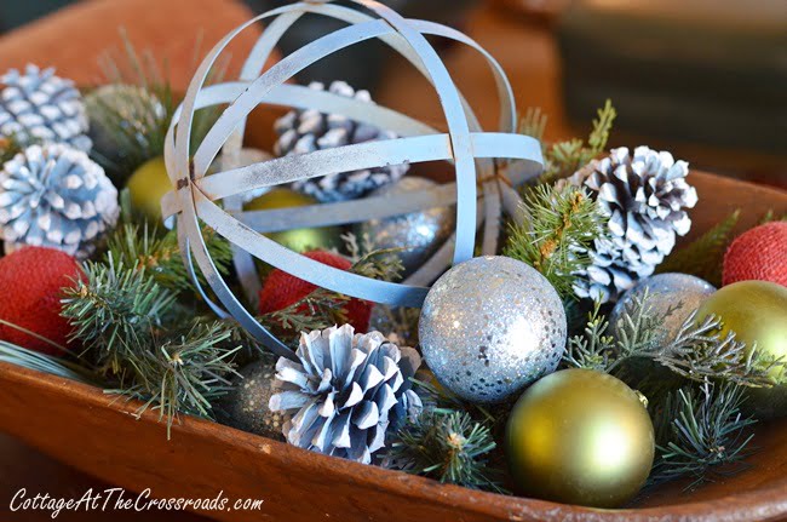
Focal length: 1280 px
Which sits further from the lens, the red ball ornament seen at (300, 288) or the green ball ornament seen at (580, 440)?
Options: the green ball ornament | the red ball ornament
the red ball ornament

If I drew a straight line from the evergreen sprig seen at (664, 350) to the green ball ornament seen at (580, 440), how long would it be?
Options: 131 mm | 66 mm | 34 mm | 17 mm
66 mm

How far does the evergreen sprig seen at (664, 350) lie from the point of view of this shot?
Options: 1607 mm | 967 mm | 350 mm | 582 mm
582 mm

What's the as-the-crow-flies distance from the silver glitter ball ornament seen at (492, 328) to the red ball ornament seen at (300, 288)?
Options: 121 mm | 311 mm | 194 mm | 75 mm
121 mm

